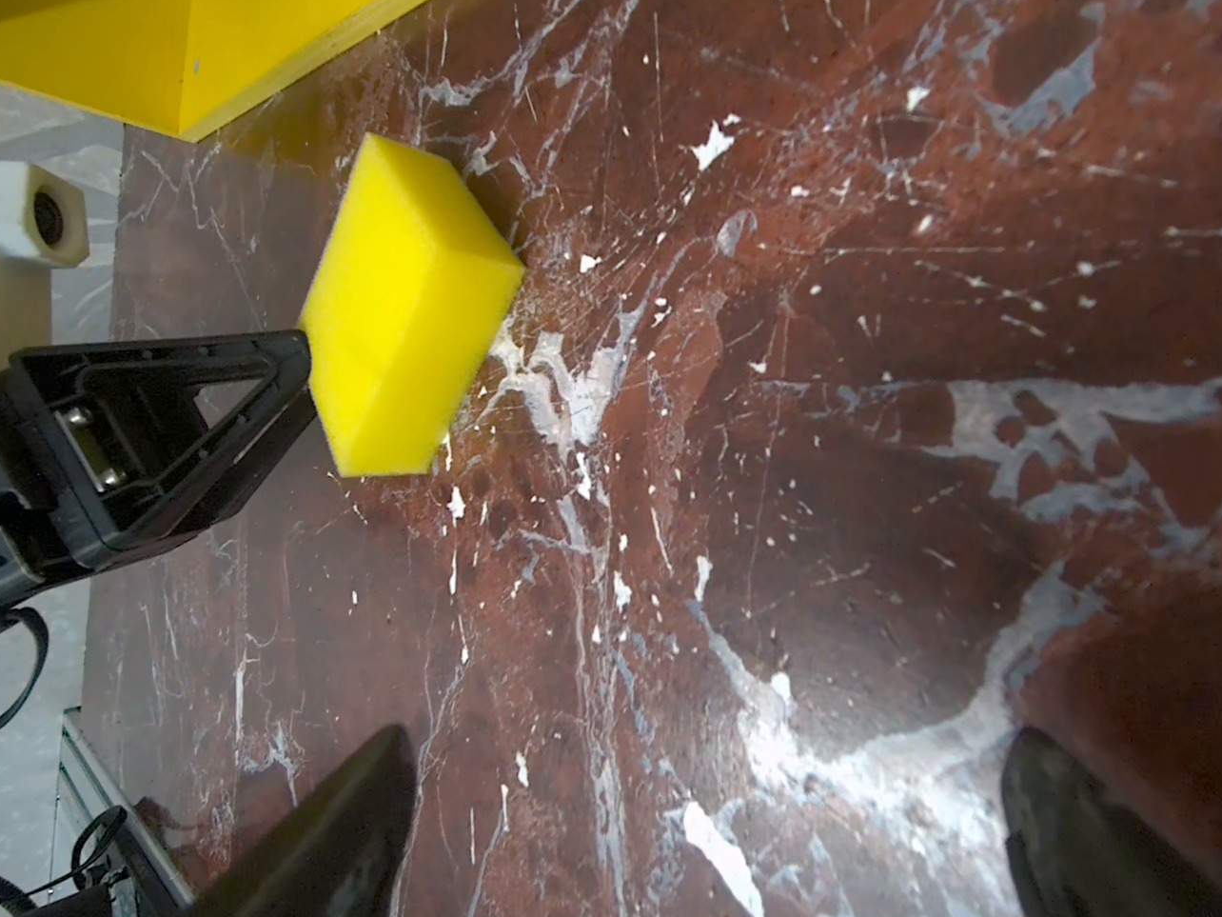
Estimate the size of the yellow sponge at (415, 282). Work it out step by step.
True size ≈ 10.3 cm
Endpoints: (347, 475), (455, 172)
Size in pixels = sqrt((455 - 347)^2 + (475 - 172)^2) = 322 px
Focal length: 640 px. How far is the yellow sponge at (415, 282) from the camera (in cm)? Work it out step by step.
Depth = focal length * true size / size in pixels = 640 * 10.3 / 322 = 20.5 cm
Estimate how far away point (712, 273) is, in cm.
16.0
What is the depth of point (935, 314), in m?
0.12
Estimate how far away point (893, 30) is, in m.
0.13
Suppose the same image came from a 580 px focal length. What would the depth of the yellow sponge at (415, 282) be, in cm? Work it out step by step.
Depth = focal length * true size / size in pixels = 580 * 10.3 / 322 = 18.6 cm
